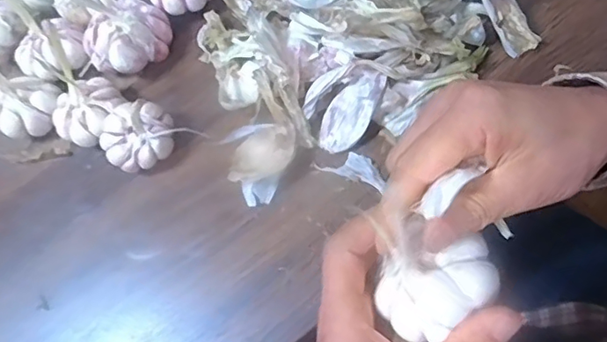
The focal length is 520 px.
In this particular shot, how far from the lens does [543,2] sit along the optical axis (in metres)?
0.398

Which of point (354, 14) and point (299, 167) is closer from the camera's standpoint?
point (354, 14)

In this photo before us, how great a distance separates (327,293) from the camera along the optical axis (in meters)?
0.250

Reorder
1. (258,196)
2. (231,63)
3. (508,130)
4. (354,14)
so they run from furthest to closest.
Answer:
(231,63), (258,196), (354,14), (508,130)

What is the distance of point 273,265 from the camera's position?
0.376 m

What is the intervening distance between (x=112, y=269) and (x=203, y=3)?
0.220m

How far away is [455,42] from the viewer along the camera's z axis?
1.189 feet

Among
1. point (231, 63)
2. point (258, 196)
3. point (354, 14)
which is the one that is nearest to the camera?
point (354, 14)

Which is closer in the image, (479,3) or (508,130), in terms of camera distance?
(508,130)

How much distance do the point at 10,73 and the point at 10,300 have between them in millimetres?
189

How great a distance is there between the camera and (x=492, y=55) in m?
0.393

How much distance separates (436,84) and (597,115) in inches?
6.16

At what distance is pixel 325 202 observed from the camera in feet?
1.243

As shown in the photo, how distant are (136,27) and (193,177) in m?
0.125

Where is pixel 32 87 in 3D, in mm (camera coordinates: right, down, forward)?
(-202, -66, 433)

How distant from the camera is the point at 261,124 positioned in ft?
1.333

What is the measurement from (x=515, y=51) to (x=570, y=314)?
0.270m

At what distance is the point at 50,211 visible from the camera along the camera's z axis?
427 mm

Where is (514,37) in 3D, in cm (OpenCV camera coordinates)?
(16.9, -10.6, 38.7)

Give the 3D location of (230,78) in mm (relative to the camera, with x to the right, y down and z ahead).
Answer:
(-55, -75, 424)

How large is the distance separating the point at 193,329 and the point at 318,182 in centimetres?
12.7

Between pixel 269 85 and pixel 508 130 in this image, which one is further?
pixel 269 85

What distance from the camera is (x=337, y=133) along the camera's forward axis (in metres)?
0.387
